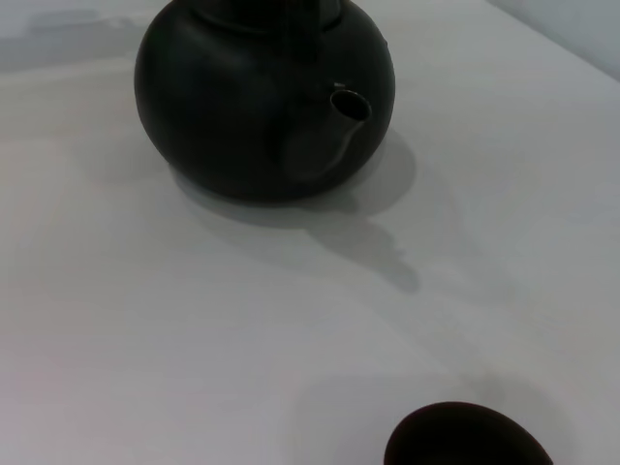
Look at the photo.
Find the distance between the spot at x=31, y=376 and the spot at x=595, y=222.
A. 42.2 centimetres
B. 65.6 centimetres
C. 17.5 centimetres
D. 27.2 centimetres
D.
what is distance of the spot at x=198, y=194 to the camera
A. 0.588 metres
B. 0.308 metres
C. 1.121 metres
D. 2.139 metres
B.
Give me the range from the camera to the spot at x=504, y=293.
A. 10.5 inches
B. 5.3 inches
A.
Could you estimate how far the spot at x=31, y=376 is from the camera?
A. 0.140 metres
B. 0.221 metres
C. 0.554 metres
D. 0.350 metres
B.
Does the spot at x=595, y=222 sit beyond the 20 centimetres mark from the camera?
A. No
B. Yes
B.
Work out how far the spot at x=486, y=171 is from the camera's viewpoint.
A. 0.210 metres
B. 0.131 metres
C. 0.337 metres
C.
